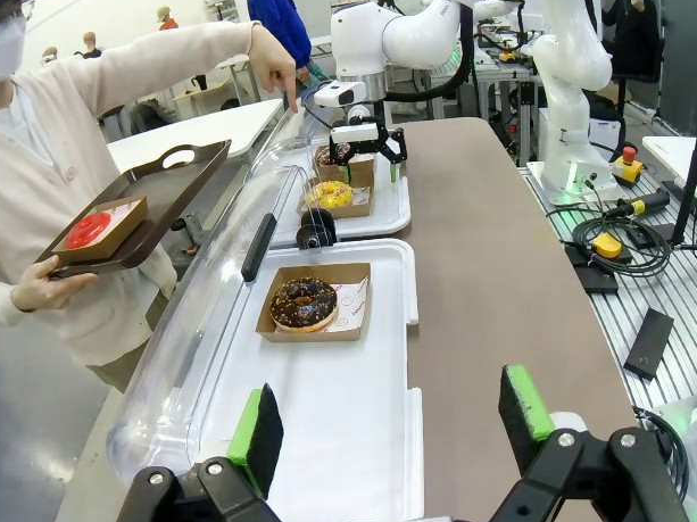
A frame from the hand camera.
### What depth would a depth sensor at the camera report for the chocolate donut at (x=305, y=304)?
55.4 cm

